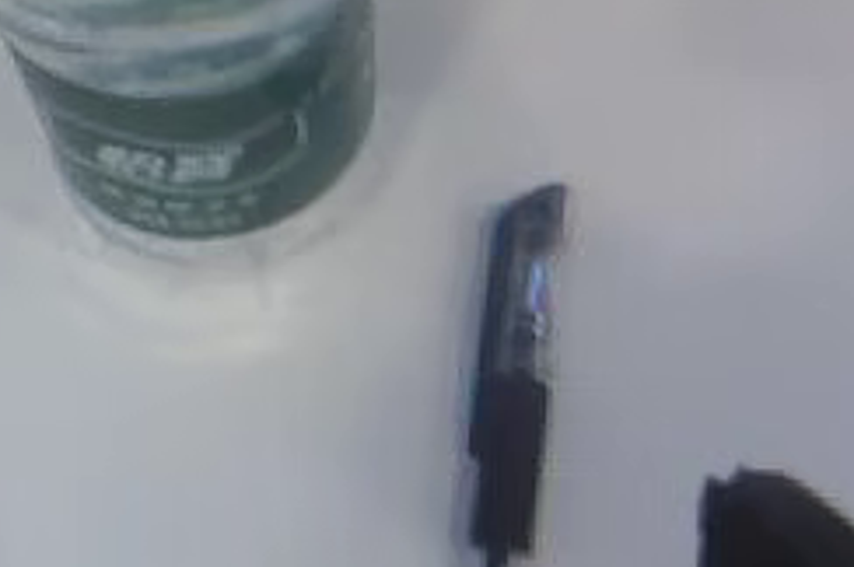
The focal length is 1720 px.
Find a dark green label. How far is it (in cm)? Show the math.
Pixel: (190, 166)
Opposite edges: (62, 163), (371, 88)
Span in pixels = √((371 - 62)² + (163 - 88)²) = 318 px
Actual span ≈ 5.3 cm
Depth = focal length · actual span / span in pixels = 1720 · 5.3 / 318 = 28.7 cm
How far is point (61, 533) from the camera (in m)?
0.302
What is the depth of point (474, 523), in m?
0.293
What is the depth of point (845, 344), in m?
0.304
